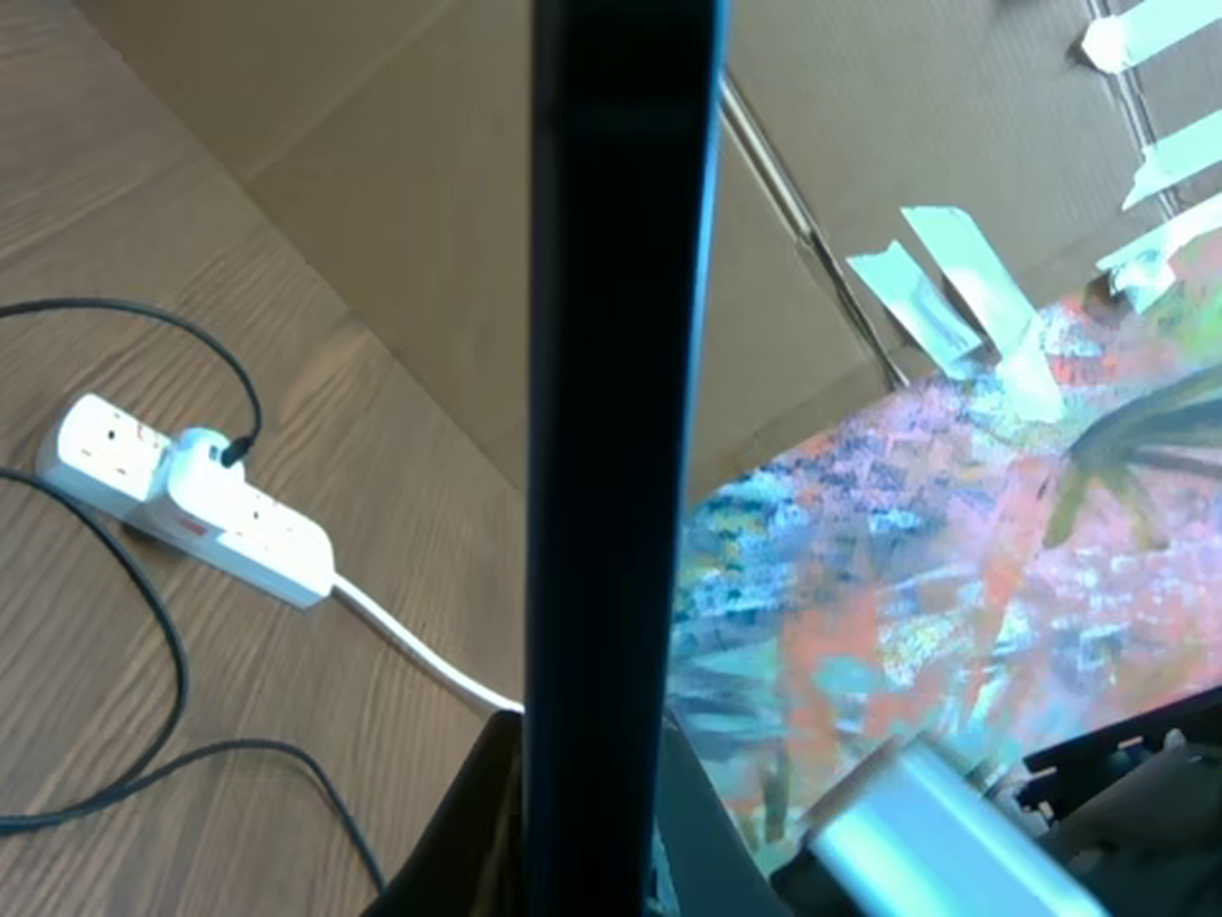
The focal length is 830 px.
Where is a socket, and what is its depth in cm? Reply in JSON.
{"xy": [146, 480], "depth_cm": 49.8}
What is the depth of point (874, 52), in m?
0.770
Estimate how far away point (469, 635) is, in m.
0.763
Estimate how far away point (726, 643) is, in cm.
118.3
